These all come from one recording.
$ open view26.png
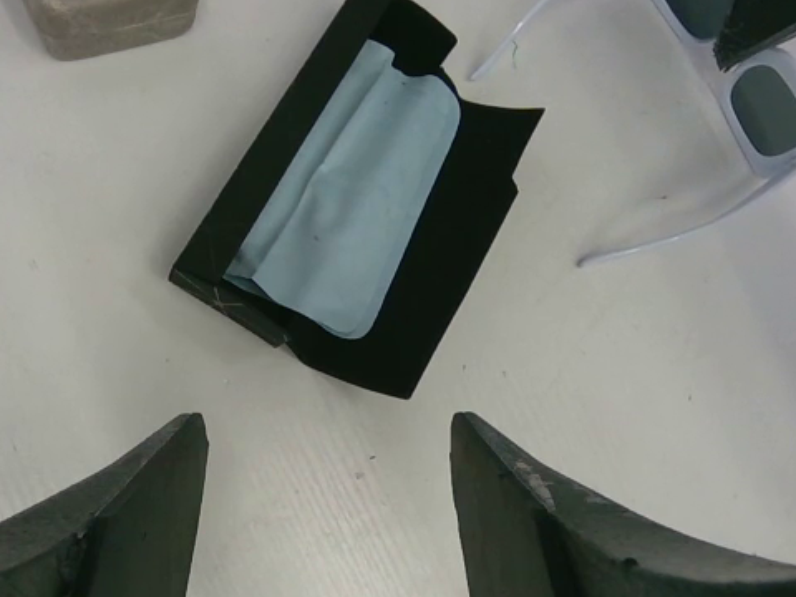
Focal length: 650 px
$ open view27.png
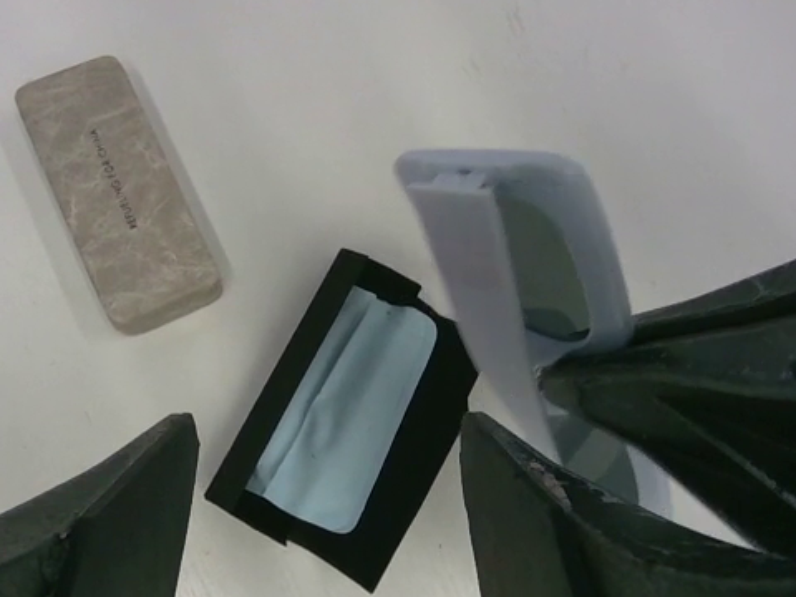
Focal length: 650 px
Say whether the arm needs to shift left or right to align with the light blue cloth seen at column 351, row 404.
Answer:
right
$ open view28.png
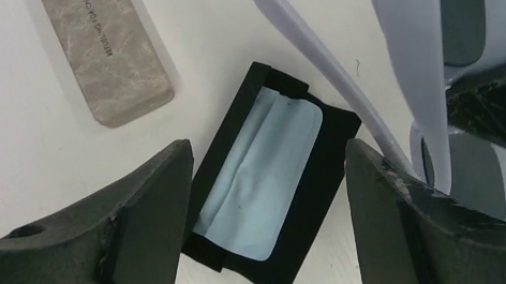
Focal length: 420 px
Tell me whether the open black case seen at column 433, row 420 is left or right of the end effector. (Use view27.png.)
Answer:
right
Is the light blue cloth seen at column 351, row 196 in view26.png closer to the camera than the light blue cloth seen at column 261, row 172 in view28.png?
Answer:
yep
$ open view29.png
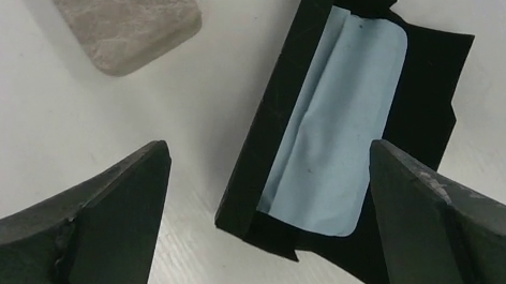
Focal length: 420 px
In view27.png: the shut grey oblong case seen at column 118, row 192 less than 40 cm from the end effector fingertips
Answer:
yep
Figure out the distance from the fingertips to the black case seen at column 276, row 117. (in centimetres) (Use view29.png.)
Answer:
about 9 cm
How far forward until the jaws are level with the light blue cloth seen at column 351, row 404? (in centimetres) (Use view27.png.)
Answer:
about 13 cm
